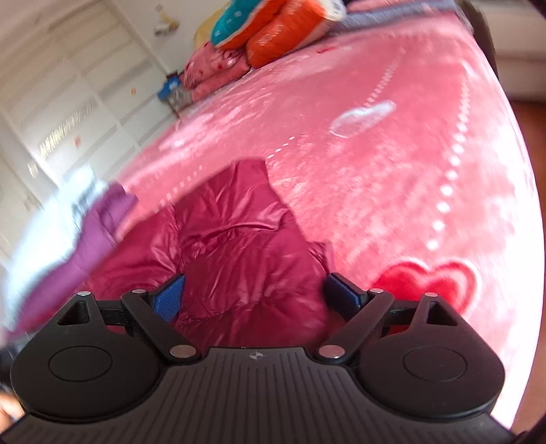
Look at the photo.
Along the camera's viewing axis, the surface at <63, 115> is 1.545 metres out.
The distance from the camera to the surface at <73, 151> exceeds that to the surface at <369, 123> by 1.429 metres.
Of the surface at <257, 10> and the surface at <340, 91>, the shallower in depth is the surface at <340, 91>.
The depth of the surface at <449, 254> is 0.112 metres.
The scene depth at the surface at <389, 130> is 0.218 metres.
